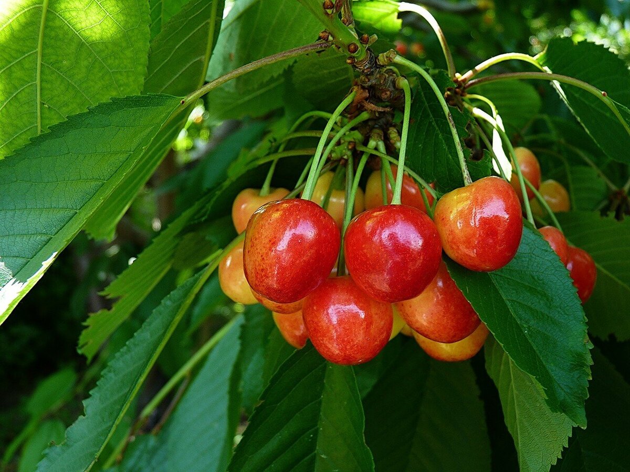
> How far off is the green leaf located at [535, 319] from whoever took this picture in inches?
7 in
> Is the red cherry located at [290, 248] small enough across to fit a 0.4 in opening? (Y/N)
N
> How far apart, point to point, are the cherry stem located at [445, 110] and the red cherry located at [290, 248] in inches?
2 in
> Give the depth of the red cherry located at [290, 248] relative to the camera. Report lengths in inches.
7 in
